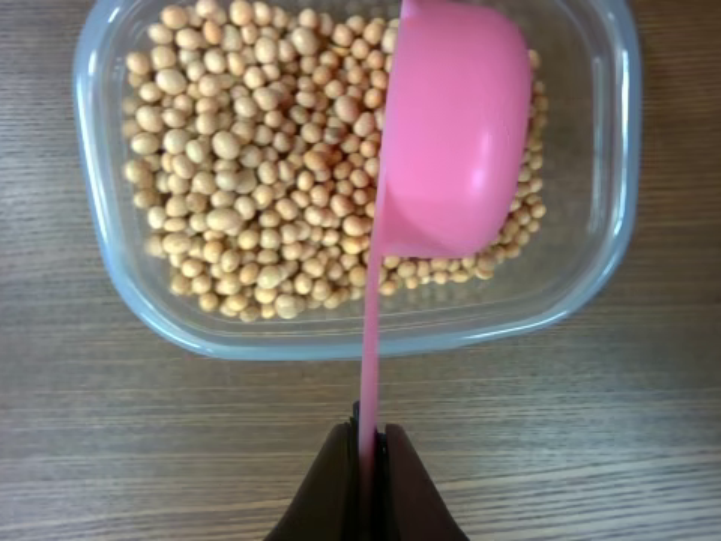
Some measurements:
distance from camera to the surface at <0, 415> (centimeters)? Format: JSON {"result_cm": 22.1}
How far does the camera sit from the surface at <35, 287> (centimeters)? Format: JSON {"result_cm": 21.1}
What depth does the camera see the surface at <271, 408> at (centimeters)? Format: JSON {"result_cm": 22.9}
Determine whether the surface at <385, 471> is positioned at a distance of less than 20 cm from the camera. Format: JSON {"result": true}
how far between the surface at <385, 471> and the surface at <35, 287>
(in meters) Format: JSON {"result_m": 0.201}
